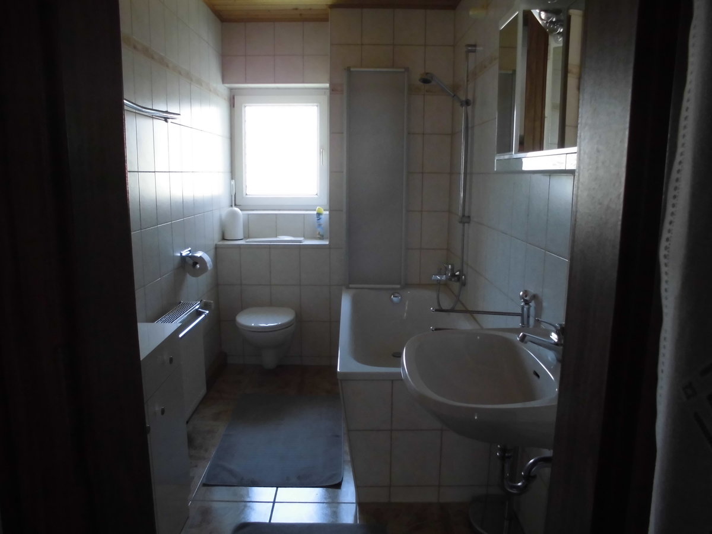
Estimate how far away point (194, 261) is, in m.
2.82
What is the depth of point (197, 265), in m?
2.81
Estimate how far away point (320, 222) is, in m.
3.75
